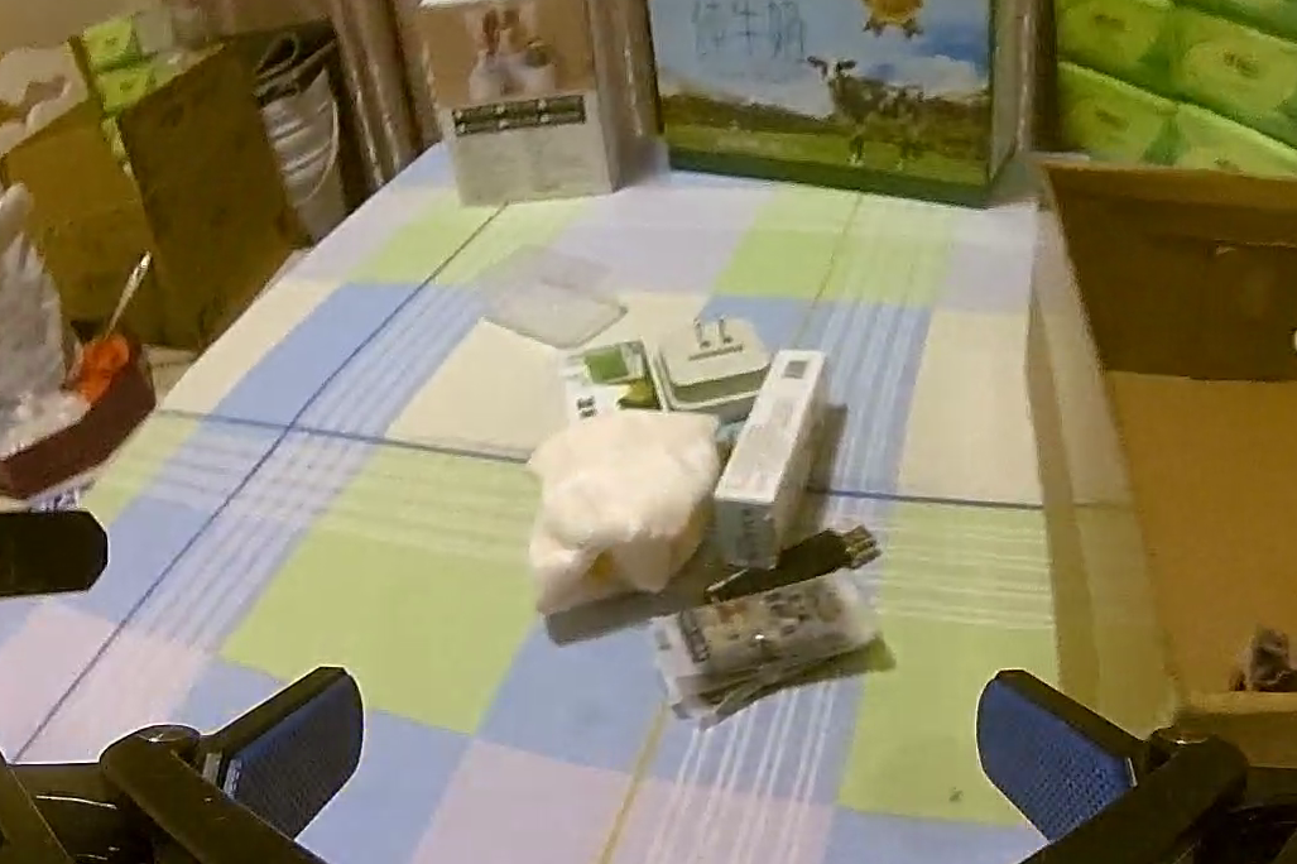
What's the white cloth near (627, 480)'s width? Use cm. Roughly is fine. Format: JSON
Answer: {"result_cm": 7}
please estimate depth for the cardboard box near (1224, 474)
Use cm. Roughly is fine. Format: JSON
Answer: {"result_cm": 41}
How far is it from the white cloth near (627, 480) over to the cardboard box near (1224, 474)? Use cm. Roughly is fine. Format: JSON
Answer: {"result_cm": 29}
